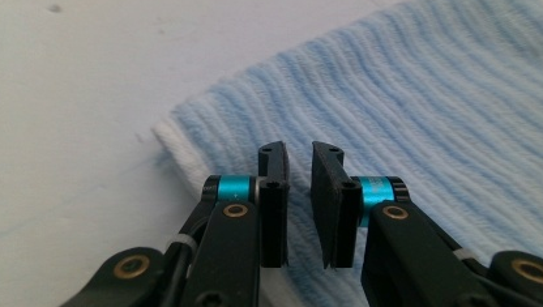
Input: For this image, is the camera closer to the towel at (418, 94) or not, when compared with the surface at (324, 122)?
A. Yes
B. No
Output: B. No
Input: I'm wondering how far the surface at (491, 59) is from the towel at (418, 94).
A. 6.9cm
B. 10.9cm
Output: A. 6.9cm
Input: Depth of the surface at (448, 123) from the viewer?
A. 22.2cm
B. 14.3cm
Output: B. 14.3cm
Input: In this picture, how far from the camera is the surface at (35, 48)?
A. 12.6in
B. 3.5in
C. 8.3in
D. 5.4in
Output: D. 5.4in
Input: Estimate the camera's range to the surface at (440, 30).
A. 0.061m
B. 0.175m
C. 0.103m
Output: B. 0.175m
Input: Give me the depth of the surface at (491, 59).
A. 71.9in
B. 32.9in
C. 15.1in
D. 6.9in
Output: D. 6.9in
